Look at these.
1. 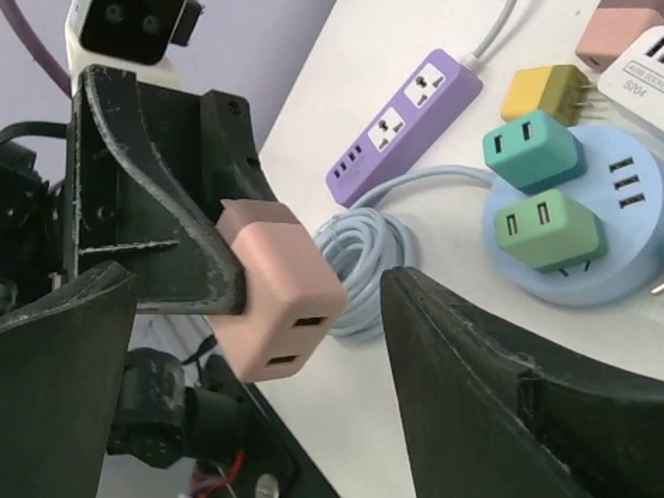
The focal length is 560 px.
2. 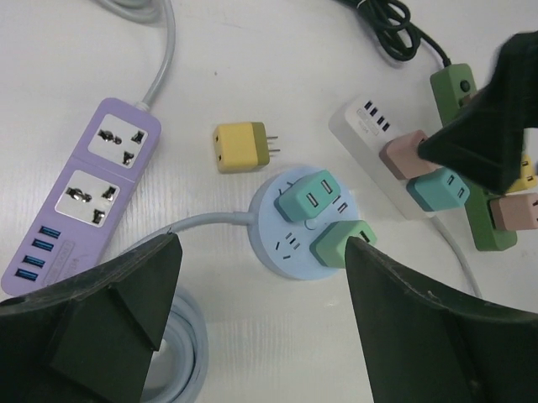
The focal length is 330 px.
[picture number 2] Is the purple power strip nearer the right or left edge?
left
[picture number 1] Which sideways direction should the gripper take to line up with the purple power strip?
right
